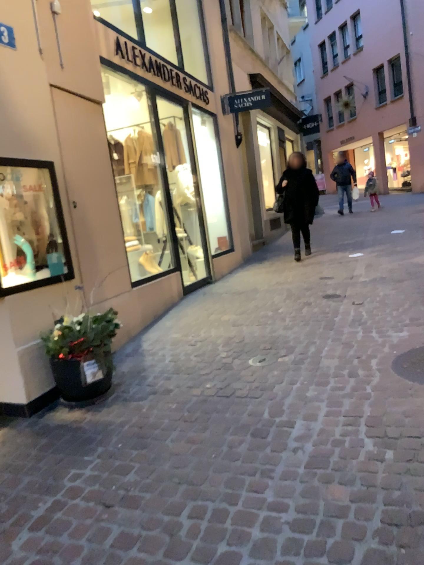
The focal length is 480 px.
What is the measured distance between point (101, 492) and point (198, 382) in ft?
3.97

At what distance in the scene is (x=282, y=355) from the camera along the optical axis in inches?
140

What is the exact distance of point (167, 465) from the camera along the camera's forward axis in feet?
7.68

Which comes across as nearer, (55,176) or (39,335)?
(39,335)

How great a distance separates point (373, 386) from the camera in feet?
9.26

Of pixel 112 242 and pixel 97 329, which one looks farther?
pixel 112 242

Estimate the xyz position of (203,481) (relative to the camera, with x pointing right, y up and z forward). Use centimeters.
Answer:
(-4, -94, 218)

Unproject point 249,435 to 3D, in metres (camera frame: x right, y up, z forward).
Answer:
(0.20, -0.84, 2.53)

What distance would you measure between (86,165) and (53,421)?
2091 mm

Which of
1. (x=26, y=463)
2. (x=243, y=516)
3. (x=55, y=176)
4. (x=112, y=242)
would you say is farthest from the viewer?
(x=112, y=242)

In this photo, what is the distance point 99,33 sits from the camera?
4473mm

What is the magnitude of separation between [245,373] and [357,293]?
2042 mm

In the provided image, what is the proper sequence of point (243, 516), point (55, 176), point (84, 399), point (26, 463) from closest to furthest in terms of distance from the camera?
point (243, 516), point (26, 463), point (84, 399), point (55, 176)

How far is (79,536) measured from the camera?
76.1 inches

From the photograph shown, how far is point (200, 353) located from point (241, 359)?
398mm

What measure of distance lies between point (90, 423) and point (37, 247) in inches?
54.8

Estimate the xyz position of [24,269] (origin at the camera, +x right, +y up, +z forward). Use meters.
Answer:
(-1.31, 0.05, 3.33)

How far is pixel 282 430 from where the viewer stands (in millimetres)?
2523

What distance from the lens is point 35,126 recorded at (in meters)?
3.44

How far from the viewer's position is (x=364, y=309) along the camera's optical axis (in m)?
4.35

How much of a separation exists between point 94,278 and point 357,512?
283cm

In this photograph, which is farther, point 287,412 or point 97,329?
point 97,329

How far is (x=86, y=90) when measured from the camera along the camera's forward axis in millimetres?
4020
